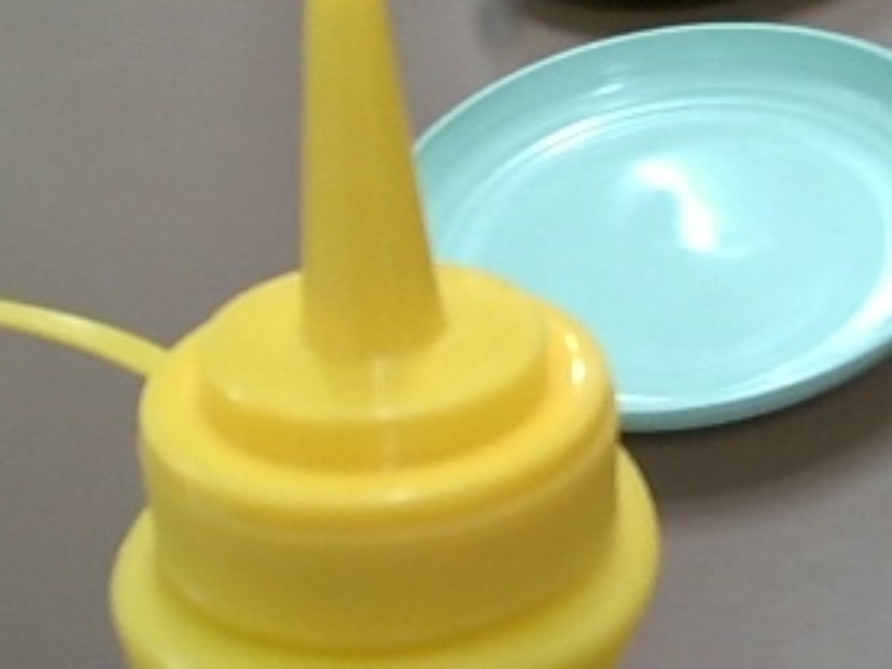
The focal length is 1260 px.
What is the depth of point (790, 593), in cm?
31.0
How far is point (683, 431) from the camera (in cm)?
35.6
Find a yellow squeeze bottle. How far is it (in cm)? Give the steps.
Pixel: (386, 563)
Opposite edges: (126, 657), (613, 397)
Size in the image = √((613 - 126)² + (657 - 397)²) = 552 px
True size ≈ 4.2 cm
Depth = focal length · true size / size in the image = 1260 · 4.2 / 552 = 9.6 cm
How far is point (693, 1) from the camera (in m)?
0.54
